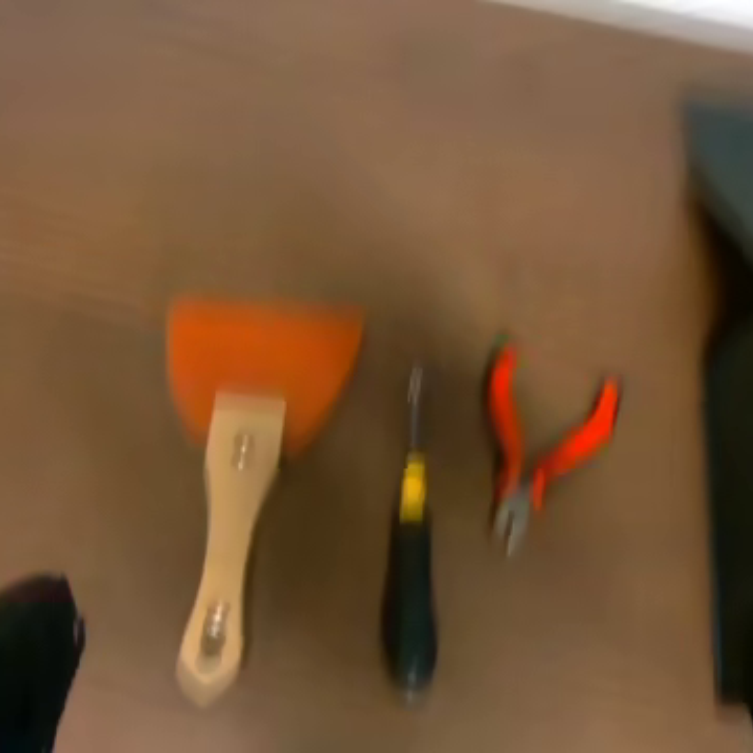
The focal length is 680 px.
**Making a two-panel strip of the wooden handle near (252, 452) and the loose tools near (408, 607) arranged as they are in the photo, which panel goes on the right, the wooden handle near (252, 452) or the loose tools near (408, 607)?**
the loose tools

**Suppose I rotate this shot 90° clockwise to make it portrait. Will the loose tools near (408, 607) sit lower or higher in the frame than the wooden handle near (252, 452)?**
lower

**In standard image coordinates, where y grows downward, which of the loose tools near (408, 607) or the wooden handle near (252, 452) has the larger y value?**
the loose tools

